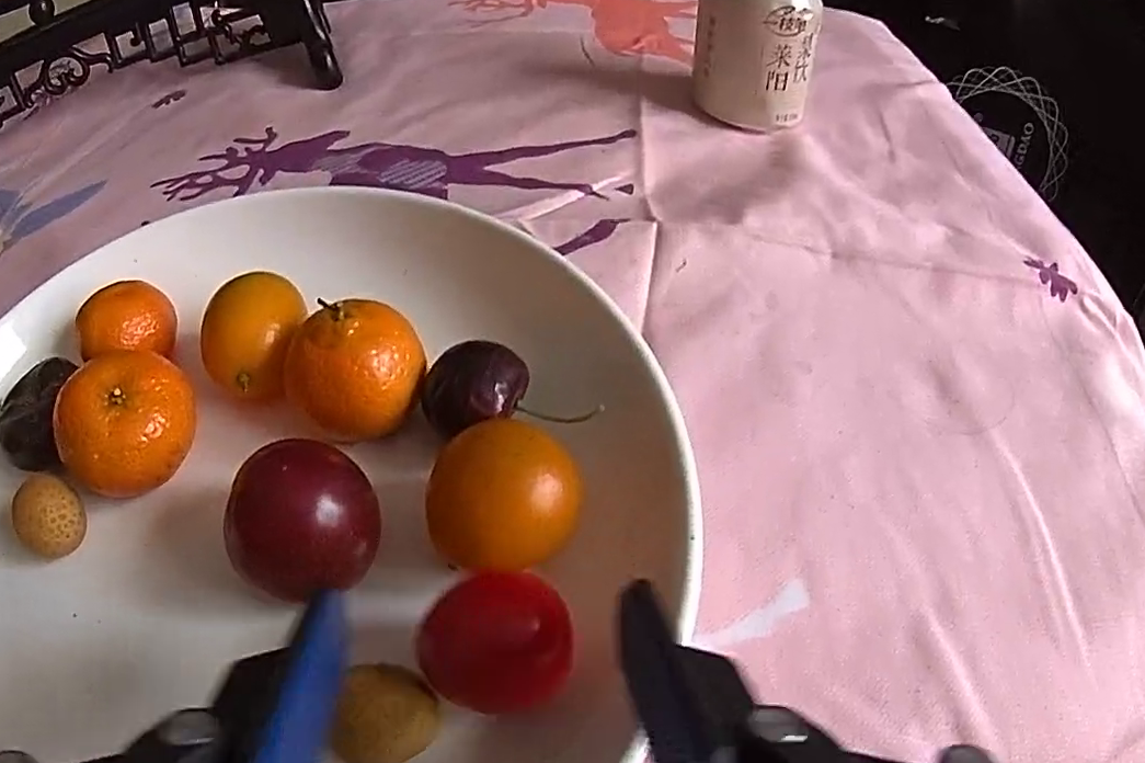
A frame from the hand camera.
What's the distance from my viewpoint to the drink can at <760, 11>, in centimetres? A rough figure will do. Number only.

26

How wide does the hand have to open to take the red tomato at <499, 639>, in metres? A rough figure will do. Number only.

0.03

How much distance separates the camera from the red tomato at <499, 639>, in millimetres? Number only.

130

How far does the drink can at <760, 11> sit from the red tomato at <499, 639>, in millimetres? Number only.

299

